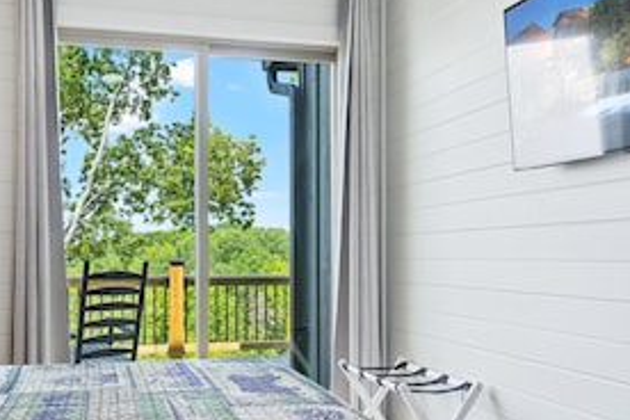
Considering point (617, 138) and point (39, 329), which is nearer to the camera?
point (617, 138)

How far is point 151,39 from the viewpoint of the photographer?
3.40 m

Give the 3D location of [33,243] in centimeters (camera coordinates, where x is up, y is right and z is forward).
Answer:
(-16, -136, 292)

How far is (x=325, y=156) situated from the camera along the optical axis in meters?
3.80

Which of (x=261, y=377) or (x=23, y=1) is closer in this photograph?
(x=261, y=377)

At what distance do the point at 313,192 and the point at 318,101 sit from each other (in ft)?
1.74

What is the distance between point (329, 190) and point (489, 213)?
1.11 metres

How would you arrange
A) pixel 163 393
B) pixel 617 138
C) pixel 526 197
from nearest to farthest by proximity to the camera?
pixel 163 393 < pixel 617 138 < pixel 526 197

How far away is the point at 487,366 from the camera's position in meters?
2.83

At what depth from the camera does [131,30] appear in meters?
3.31

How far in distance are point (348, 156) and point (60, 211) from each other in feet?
5.07

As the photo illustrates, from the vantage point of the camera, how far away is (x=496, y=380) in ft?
9.07

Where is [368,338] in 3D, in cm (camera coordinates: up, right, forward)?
(-70, 26, 349)

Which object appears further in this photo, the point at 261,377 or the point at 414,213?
the point at 414,213

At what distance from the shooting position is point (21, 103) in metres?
2.97

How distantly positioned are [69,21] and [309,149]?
4.88ft

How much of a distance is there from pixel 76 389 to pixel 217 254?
1.91 metres

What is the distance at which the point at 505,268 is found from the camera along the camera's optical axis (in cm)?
274

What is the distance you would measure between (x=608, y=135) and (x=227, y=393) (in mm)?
1438

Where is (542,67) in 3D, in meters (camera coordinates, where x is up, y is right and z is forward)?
(0.50, 0.77, 2.48)

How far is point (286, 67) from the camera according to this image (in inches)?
149

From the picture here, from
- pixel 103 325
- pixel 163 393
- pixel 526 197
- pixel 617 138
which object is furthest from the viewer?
pixel 103 325

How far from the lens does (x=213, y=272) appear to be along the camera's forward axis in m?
3.58
